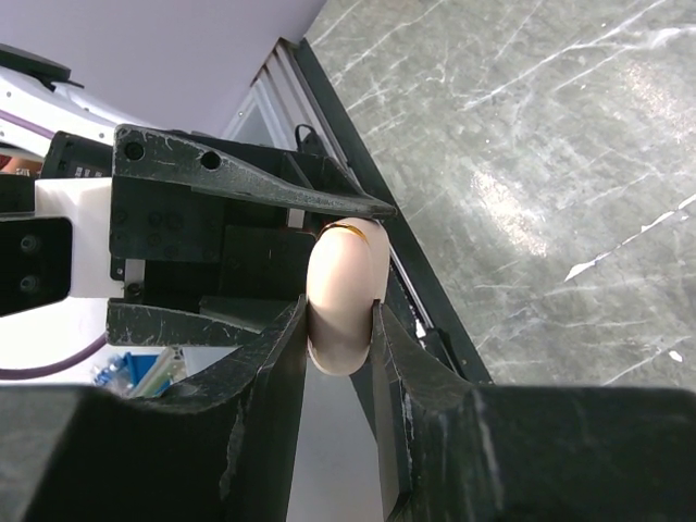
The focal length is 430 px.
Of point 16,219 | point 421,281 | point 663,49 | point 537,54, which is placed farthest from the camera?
point 421,281

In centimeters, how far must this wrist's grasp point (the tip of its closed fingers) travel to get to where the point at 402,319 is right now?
32.0

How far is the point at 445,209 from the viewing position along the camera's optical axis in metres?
0.44

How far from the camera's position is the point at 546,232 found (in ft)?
1.19

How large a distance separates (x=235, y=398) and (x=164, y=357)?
0.85 meters

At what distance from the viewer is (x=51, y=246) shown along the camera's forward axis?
0.19 meters

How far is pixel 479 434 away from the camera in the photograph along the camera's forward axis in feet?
0.10

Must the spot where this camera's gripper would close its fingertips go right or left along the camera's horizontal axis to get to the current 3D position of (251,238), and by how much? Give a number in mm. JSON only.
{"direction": "left", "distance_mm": 49}

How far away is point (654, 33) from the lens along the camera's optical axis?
320 millimetres

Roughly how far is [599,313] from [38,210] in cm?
36.6

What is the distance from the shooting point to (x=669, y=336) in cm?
29.7

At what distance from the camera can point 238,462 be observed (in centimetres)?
6.2

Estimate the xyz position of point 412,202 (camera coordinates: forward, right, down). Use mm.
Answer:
(467, 62, -61)

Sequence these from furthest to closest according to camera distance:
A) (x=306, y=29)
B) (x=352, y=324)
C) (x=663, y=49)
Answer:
(x=306, y=29) > (x=663, y=49) > (x=352, y=324)

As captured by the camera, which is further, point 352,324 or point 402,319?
point 402,319

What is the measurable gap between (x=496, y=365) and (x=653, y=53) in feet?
0.91

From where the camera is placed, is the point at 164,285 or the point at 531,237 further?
the point at 531,237

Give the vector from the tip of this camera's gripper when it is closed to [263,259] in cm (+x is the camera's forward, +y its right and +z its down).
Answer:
(7.8, -4.4, -1.8)

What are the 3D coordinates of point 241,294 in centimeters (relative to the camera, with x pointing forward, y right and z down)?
(22.7, -6.0, 1.9)

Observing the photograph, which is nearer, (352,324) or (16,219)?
(352,324)

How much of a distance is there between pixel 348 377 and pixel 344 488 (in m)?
0.13

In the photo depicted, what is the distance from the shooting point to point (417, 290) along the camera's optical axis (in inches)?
17.93

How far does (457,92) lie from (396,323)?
15.02 inches

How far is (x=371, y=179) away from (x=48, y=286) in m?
0.37

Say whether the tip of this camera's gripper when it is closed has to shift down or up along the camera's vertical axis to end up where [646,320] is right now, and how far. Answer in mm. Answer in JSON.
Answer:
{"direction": "down", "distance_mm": 26}

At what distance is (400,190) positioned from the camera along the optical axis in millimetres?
479

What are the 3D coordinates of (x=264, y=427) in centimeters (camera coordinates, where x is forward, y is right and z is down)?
(7.8, -1.7, 3.1)
